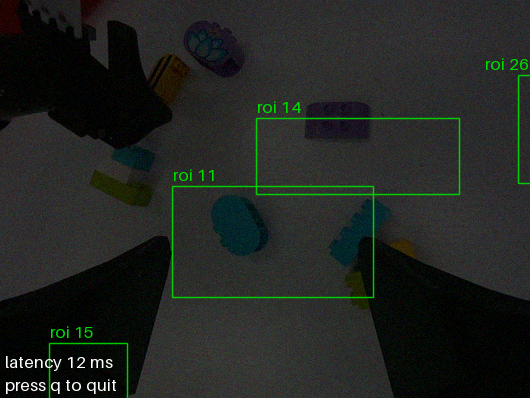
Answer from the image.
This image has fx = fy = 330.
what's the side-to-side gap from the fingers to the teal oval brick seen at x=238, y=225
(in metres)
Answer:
0.024 meters to the left
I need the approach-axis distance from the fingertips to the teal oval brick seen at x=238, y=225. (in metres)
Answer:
Approx. 0.105 meters
